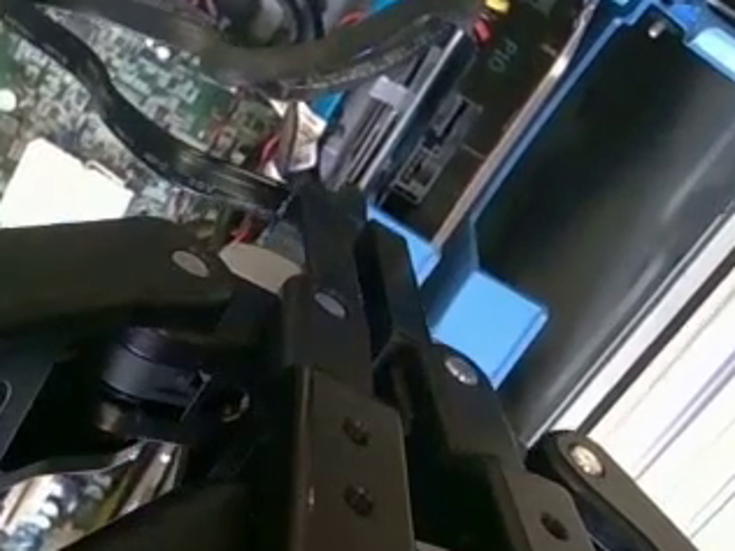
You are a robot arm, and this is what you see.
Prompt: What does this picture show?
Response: A black robotic gripper reaches into the inside of an opened computer, with a circuit board, cables and blue plastic parts in view.

Prompt: Where along the depth axis is the point at (443,512), counting from the camera? Tell me briefly.
Response: Maybe 4.2 in.

Prompt: What distance is the point at pixel (508,84) from the camera at? Tell me briefly.
Response: Maybe 8.1 in.

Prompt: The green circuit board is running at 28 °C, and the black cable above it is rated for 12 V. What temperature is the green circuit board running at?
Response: 28 °C

Prompt: Please tell me the depth of the point at (357,384) as seen from the camera. Tell me briefly.
Response: Estimated at 4.2 in.

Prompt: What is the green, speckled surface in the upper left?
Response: A circuit board

